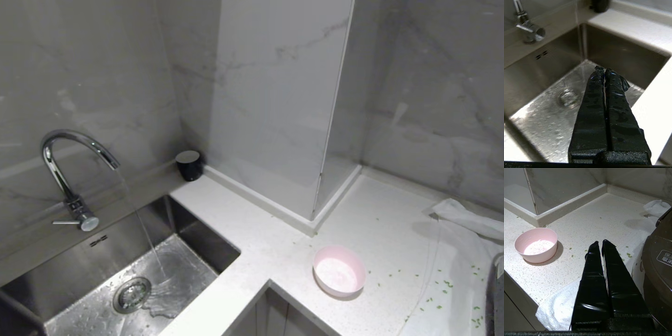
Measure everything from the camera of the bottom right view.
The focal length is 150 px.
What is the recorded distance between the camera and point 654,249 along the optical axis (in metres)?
0.17

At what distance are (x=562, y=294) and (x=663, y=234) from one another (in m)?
0.24

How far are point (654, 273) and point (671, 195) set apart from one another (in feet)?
1.84

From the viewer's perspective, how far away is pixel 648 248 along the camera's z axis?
0.18 meters

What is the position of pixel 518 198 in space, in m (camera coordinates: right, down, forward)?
(-0.256, -0.197, 0.558)

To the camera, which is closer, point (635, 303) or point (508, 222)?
point (635, 303)

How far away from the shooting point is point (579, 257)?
1.432 feet

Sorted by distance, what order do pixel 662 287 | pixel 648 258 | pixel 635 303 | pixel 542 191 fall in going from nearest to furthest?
pixel 635 303
pixel 662 287
pixel 648 258
pixel 542 191

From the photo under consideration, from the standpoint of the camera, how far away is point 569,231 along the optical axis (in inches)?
20.91

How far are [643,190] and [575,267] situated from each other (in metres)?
0.48

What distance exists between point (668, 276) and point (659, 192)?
57.9cm

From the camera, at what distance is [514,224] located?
0.57 metres

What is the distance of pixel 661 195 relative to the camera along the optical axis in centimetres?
61.2

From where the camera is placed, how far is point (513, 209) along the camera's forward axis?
614 millimetres

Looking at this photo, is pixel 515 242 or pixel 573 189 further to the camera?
pixel 573 189

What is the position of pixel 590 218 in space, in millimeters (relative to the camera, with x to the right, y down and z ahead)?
(8, -130, 588)

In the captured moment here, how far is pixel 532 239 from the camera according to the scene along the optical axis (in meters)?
0.48

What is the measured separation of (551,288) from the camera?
366mm

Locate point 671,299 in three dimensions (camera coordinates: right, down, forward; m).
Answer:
(0.076, 0.044, 0.135)

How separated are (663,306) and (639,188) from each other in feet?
2.08

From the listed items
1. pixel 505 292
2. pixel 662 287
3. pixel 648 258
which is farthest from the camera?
pixel 505 292

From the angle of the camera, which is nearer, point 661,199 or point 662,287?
point 662,287

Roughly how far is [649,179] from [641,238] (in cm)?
30.1
